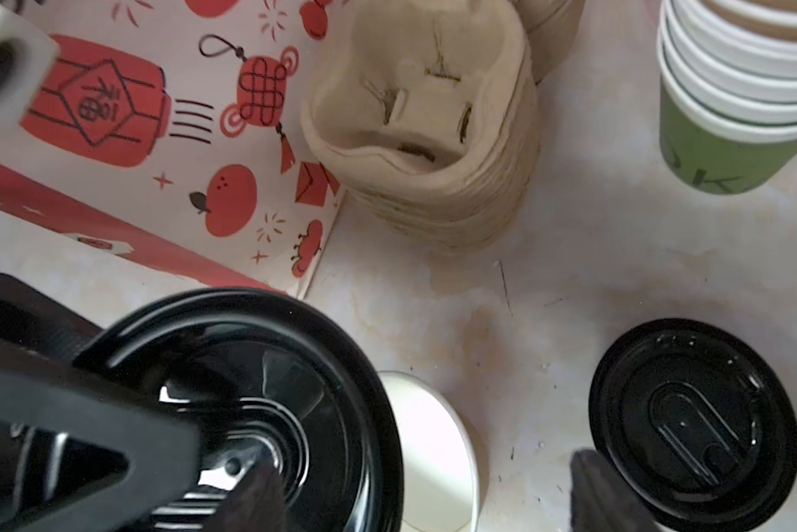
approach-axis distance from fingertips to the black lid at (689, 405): 13 centimeters
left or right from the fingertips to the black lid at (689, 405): right
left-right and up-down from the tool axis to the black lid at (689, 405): 13 centimeters right and 12 centimeters down
